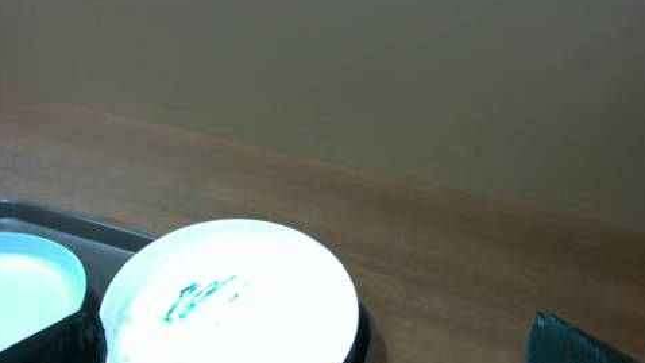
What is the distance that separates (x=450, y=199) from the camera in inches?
23.32

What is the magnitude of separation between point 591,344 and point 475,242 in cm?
44.4

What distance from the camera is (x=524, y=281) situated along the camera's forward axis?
44.4 cm

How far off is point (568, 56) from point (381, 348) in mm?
410

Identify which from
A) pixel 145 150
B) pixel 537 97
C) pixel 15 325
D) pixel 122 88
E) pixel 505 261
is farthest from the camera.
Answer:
pixel 122 88

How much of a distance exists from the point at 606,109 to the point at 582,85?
4.2 centimetres

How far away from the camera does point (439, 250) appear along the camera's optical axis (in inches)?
18.73

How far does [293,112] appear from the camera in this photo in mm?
641

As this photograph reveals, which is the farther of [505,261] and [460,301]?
[505,261]

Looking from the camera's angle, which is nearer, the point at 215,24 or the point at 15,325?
the point at 15,325

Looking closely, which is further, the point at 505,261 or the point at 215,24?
the point at 215,24

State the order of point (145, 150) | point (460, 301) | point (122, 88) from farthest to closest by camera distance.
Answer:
point (122, 88), point (145, 150), point (460, 301)

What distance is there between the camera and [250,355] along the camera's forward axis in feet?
0.99

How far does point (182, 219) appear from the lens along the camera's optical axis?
469 millimetres

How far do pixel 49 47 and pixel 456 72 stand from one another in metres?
0.65

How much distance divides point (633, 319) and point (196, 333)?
39.2 centimetres

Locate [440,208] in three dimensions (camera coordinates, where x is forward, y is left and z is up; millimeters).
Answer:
(565, -151, -34)

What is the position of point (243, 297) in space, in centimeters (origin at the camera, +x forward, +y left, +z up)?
(34.6, 6.2, -9.1)

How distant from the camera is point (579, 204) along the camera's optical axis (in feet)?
1.91

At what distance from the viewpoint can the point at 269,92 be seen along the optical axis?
2.094 ft

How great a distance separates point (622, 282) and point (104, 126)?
0.71m

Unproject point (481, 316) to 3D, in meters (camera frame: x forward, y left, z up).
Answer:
(0.387, -0.139, -0.118)

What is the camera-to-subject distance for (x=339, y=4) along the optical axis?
22.09 inches
